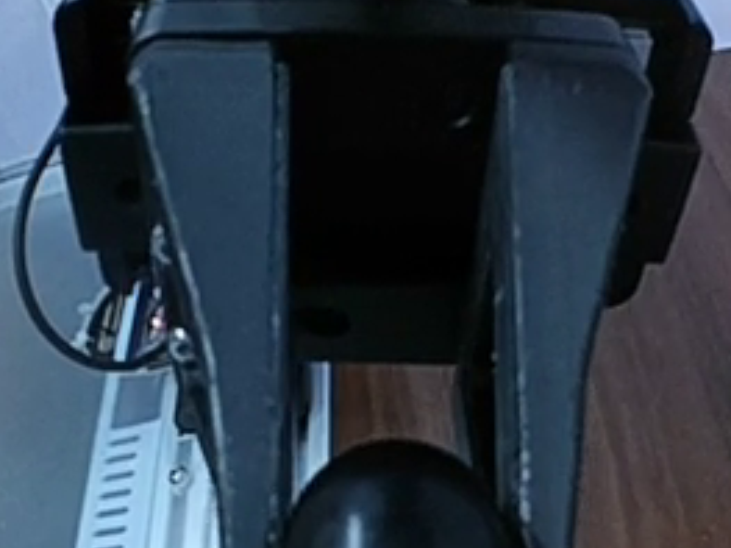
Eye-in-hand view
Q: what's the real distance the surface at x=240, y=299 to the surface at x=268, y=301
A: Around 0.3 centimetres, point to point.
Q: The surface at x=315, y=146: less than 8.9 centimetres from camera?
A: No.
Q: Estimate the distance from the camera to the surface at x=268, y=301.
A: I'd estimate 10.4 centimetres.
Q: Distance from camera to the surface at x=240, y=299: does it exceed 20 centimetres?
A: No.
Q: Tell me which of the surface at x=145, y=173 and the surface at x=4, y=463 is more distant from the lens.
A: That's the surface at x=4, y=463.
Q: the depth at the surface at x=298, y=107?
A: About 13.0 centimetres.
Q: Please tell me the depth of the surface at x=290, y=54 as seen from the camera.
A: 12.4 centimetres from the camera.
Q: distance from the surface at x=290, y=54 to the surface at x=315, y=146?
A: Roughly 1.6 centimetres.
